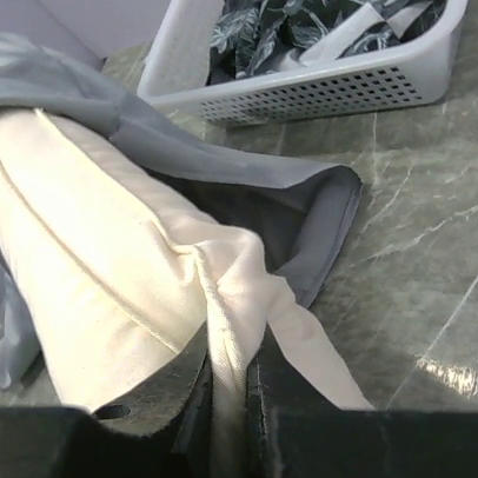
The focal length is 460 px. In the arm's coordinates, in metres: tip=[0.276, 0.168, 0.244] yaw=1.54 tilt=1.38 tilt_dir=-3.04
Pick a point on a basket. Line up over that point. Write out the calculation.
Basket: pixel (403, 75)
Where the gripper would land: (237, 328)
Offset right in the picture: about 0.034 m
Offset up in the picture: about 0.249 m
Picture right, in the arm's axes = (cos(yaw), sin(yaw)) = (cos(1.54), sin(1.54)) = (0.031, 1.000)
Picture up, in the arm's axes = (-sin(yaw), cos(yaw)) = (-1.000, 0.031)
Move = offset right * picture right + offset up * picture up = 0.034 * (0.031, 1.000) + 0.249 * (-1.000, 0.031) = (-0.248, 0.042) m
Target = tip + move = (0.276, 0.168) + (-0.248, 0.042) = (0.028, 0.210) m
Length of the move = sqrt((-0.248)^2 + 0.042^2) = 0.252 m
Lined up before moving (within 0.02 m)? 0.252 >= 0.02, so no
